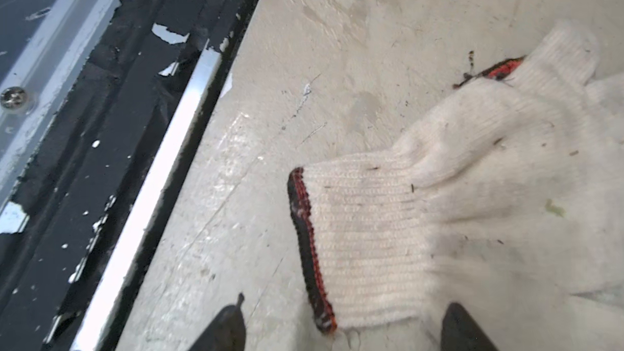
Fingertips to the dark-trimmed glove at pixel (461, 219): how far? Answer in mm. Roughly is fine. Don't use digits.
eighty-two millimetres
